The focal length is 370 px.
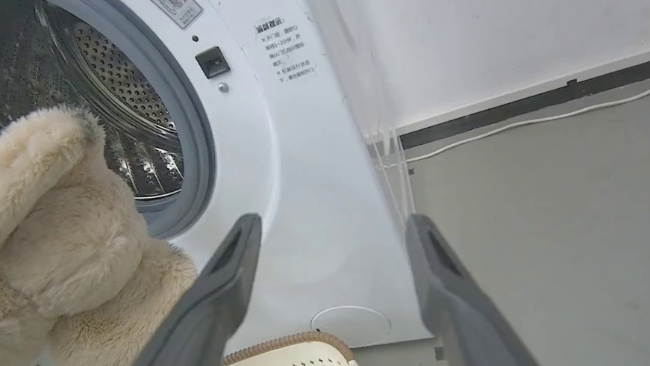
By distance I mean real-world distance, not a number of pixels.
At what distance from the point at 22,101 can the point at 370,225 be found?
507 mm

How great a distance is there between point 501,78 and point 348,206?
63.9 centimetres

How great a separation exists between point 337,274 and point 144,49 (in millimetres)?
307

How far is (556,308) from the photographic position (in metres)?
0.514

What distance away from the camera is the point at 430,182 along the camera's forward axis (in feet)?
2.717

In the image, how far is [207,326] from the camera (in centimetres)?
7.1

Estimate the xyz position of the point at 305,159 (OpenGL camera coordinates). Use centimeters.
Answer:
(-1.9, 2.2, -34.0)

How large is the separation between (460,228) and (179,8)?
1.952 ft

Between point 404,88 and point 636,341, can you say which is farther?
point 404,88

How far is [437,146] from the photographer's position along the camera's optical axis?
0.917 m

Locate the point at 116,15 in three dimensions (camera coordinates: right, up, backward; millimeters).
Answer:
(-166, 134, -293)

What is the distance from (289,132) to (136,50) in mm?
142

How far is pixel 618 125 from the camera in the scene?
73.1cm

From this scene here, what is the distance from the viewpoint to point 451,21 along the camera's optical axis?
76.4 centimetres

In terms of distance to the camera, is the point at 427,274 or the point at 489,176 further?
the point at 489,176

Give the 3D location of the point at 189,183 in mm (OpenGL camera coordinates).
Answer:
(-145, 0, -388)

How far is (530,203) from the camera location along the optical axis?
677mm

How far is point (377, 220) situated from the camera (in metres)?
0.380

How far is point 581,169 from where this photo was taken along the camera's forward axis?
68.7cm

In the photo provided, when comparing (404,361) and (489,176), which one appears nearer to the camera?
(404,361)

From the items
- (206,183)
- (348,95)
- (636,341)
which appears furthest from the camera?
(636,341)

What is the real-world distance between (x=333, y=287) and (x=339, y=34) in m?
0.290

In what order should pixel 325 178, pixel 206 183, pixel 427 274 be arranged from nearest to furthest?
pixel 427 274 < pixel 325 178 < pixel 206 183
